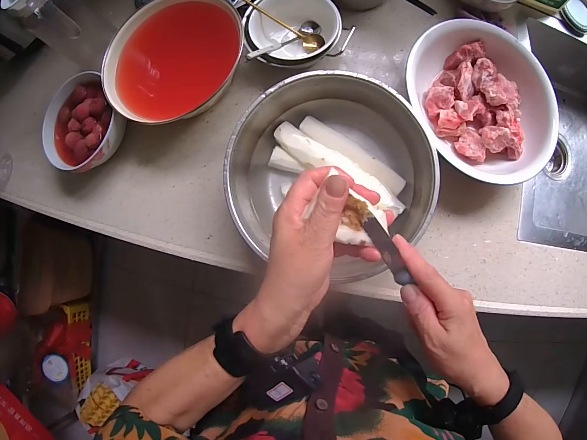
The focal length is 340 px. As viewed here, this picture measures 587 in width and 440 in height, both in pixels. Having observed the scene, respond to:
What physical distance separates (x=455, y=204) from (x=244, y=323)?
0.308m

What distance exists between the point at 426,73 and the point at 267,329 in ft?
1.193

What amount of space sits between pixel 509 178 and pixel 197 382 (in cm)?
39.9

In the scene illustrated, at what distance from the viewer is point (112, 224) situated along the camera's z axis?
17.79 inches

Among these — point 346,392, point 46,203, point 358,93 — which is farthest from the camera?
point 46,203

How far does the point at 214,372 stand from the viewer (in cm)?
25.6

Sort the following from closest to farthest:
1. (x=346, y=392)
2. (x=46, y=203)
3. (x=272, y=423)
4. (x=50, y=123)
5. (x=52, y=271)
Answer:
(x=272, y=423) < (x=346, y=392) < (x=50, y=123) < (x=46, y=203) < (x=52, y=271)

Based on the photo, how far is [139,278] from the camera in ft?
4.080

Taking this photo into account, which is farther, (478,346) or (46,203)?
(46,203)

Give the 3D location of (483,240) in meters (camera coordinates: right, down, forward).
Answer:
(0.255, 0.031, 0.400)

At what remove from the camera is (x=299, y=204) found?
0.269 m

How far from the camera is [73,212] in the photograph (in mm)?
461

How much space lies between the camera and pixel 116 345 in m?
1.275

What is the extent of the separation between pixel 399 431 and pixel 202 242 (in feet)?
1.082

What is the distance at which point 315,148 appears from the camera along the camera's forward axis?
1.279ft

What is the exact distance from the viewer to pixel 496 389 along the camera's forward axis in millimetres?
228

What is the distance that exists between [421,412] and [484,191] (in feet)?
0.951

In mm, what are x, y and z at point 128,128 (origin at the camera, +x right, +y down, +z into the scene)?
(-247, -134, 447)

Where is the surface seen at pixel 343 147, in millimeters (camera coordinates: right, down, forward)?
(60, -86, 391)

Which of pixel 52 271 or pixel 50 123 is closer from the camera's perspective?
pixel 50 123

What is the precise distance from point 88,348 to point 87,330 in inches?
3.82

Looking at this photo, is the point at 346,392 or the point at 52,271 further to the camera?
the point at 52,271

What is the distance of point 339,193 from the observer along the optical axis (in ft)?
0.808
